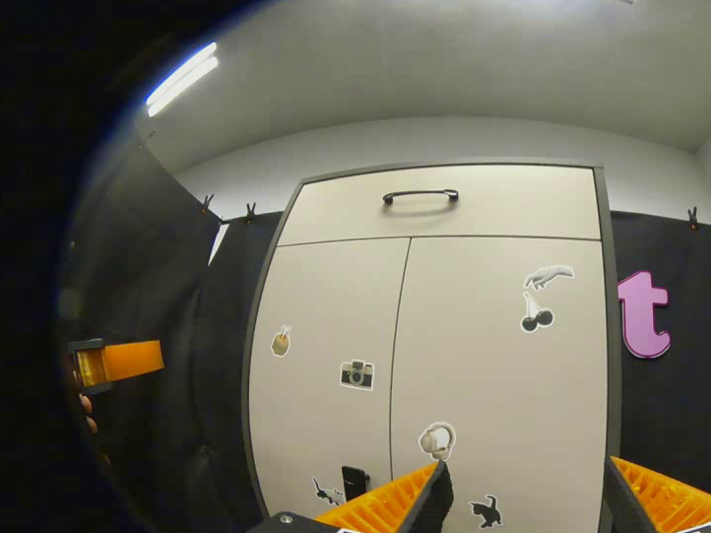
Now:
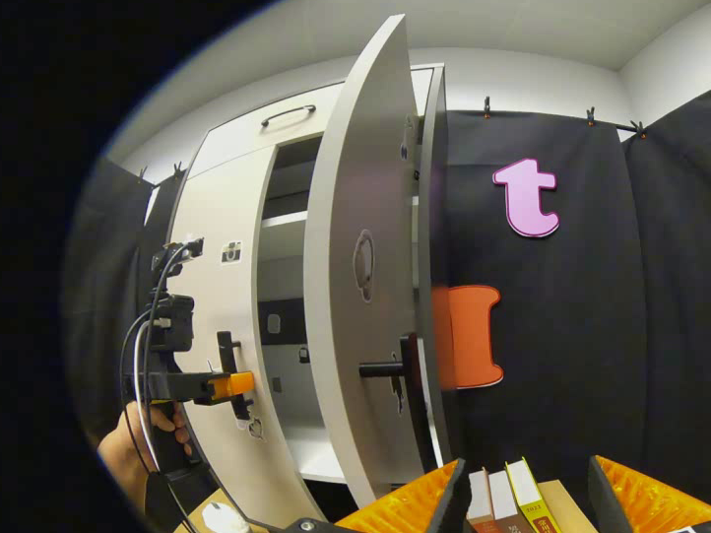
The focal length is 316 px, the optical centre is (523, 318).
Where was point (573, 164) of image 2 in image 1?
[682, 275]
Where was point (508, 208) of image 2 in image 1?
[625, 327]
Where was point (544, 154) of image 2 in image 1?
[656, 265]
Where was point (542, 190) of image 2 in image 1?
[655, 307]
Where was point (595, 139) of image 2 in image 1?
[699, 245]
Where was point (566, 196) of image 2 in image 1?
[676, 312]
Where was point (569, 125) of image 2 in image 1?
[675, 229]
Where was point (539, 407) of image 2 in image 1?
hidden
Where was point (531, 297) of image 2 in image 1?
[643, 418]
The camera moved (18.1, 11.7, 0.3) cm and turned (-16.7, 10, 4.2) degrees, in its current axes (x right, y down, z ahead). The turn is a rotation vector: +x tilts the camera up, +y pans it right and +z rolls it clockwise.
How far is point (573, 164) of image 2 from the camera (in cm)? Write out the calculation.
Match in image 1: (682, 275)
Lens distortion: too large to triangulate
Depth ≈ 96.6 cm
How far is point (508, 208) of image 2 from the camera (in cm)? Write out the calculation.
Match in image 1: (625, 327)
Lens distortion: too large to triangulate
Depth ≈ 92.1 cm
